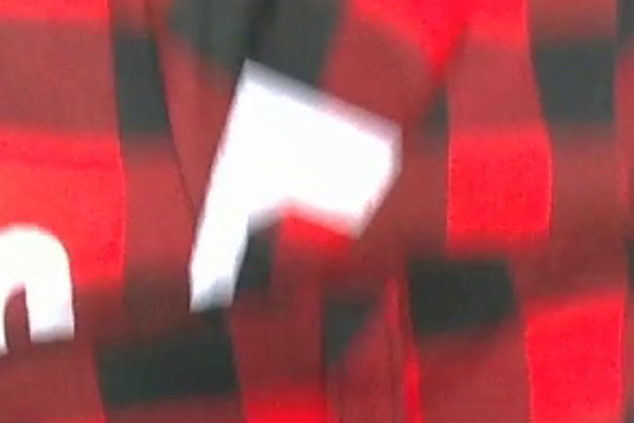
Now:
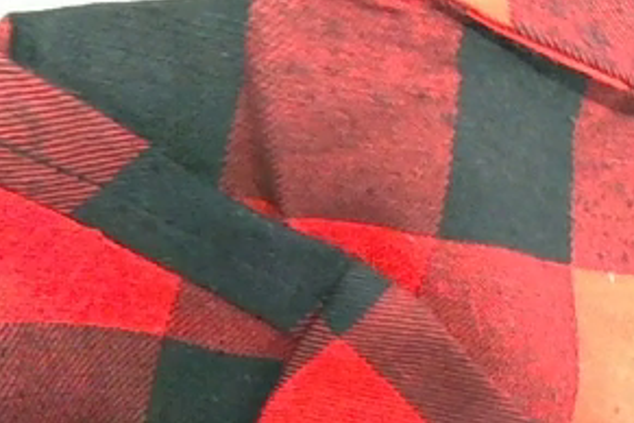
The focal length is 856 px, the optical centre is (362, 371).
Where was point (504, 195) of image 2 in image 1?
out of view
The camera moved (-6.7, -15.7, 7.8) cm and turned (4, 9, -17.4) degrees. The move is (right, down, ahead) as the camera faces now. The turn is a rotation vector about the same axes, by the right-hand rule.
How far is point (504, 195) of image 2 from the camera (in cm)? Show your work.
Same point in image 1: out of view, so can't triangulate
Depth by eye ~ 16.1 cm
